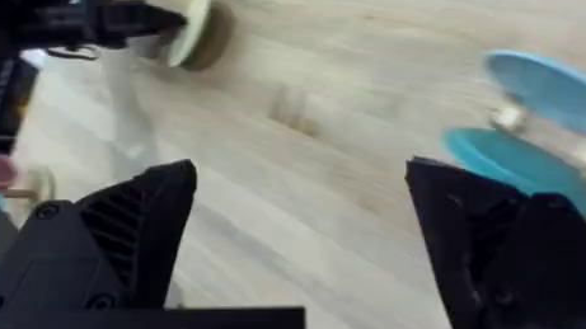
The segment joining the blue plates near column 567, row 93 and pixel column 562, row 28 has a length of 11.9 centimetres.
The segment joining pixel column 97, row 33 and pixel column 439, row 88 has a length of 43.1 centimetres.
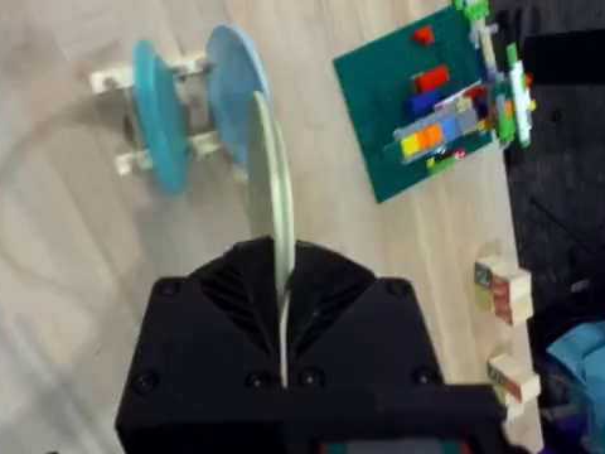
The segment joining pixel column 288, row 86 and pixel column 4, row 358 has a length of 36.0 centimetres.
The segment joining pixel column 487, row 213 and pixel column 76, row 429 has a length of 51.5 centimetres.
